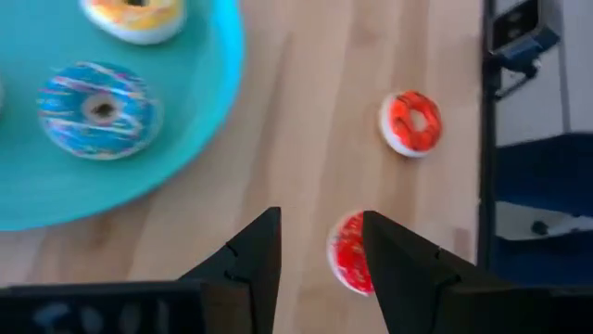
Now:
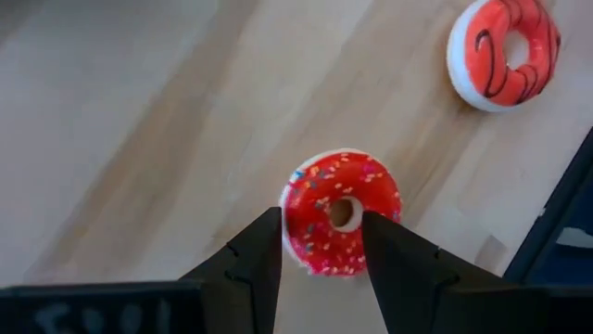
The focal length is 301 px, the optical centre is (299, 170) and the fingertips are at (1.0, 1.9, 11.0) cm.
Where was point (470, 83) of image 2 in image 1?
[403, 146]
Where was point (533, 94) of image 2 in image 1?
[437, 138]
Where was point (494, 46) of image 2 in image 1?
[406, 123]
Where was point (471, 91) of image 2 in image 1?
[405, 150]
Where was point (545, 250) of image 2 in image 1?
[492, 223]
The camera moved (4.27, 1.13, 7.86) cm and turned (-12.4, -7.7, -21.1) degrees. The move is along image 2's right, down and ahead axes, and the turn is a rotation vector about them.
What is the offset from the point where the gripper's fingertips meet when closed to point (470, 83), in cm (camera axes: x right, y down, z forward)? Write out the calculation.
In image 1: (403, 146)
Lens distortion: small
Corrected for the turn = (403, 146) rotated by (12.4, 7.7, 21.1) degrees = (468, 128)
Shift in y = 128 - 83 = 45 px
Pixels from centre = 128 - 170 = -42 px
Depth = (focal length * move down - pixels from centre * move ahead) / shift = (301 * 1.13 - (-42) * 7.86) / 45 = (340.13 - (-330.12)) / 45 = 670.25 / 45 = 14.9 cm
Right of the camera = (x - centre x) * depth / focal length = (470 - 299) * 14.9 / 301 = 8.5 cm
Down from the camera = (y - centre y) * depth / focal length = (83 - 170) * 14.9 / 301 = -4.3 cm
From the fingertips = (right, down, depth) - fingertips = (8.5, -4.3, 14.9) - (1.0, 1.9, 11.0) = (7.5, -6.2, 3.9) cm
Between the fingers? no
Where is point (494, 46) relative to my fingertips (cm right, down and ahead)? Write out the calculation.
In image 1: (406, 123)
Lens distortion: small
Corrected for the turn = (406, 123) rotated by (12.4, 7.7, 21.1) degrees = (483, 105)
Shift in y = 105 - 46 = 59 px
Pixels from centre = 105 - 170 = -65 px
Depth = (focal length * move down - pixels from centre * move ahead) / shift = (301 * 1.13 - (-65) * 7.86) / 59 = (340.13 - (-510.9)) / 59 = 851.03 / 59 = 14.4 cm
Right of the camera ~ 9.5 cm
Down from the camera ~ -6.0 cm
From the fingertips = (right, down, depth) - fingertips = (9.5, -6.0, 14.4) - (1.0, 1.9, 11.0) = (8.5, -7.9, 3.4) cm
Between the fingers? no
